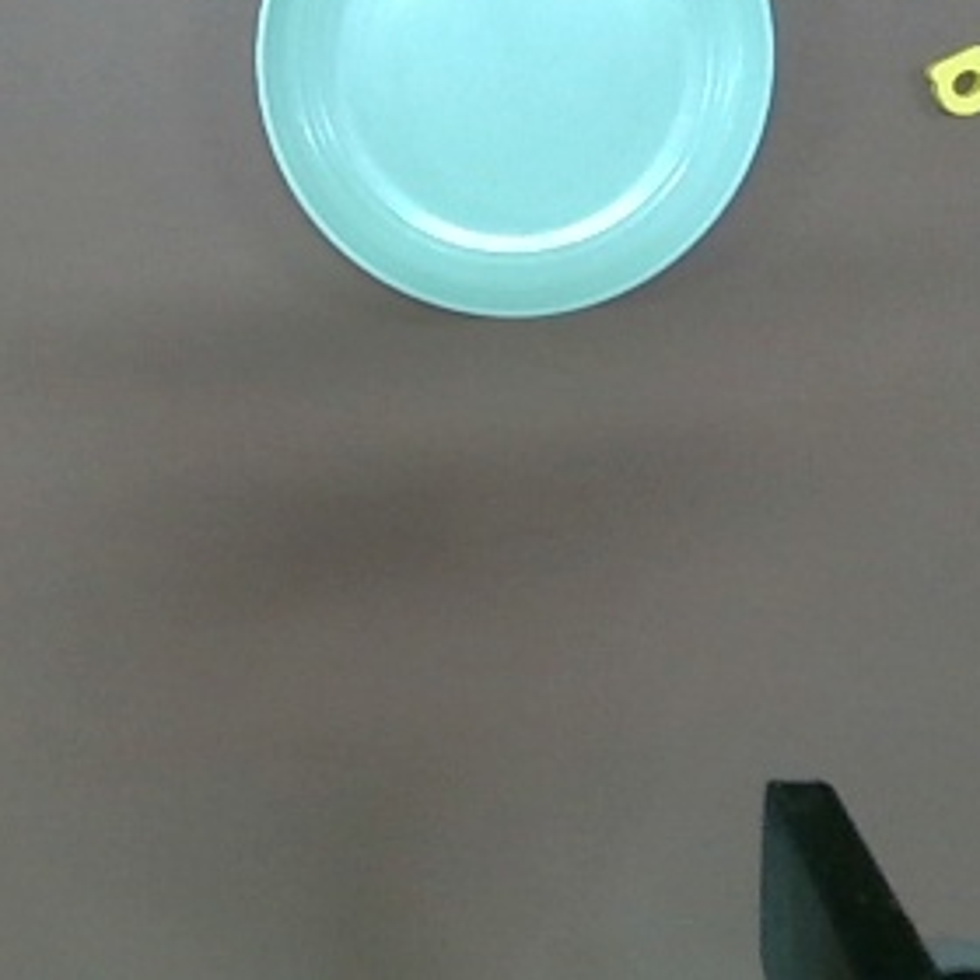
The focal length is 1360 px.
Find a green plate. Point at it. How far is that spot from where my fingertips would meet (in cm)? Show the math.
Where the fingertips would meet: pixel (366, 811), depth ≈ 16.4 cm
Green plate: pixel (512, 57), depth ≈ 53.7 cm
Forward = object depth - fingertip depth = 53.7 - 16.4 = 37.3 cm
Right of the fingertips ≈ 3.4 cm
Down from the fingertips ≈ -15.7 cm
Straight-line distance = √(forward² + right² + down²) = √(37.3² + 3.4² + (-15.7)²) = 40.6 cm
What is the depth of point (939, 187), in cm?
55.8
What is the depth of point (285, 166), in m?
0.52
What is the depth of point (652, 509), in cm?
58.5
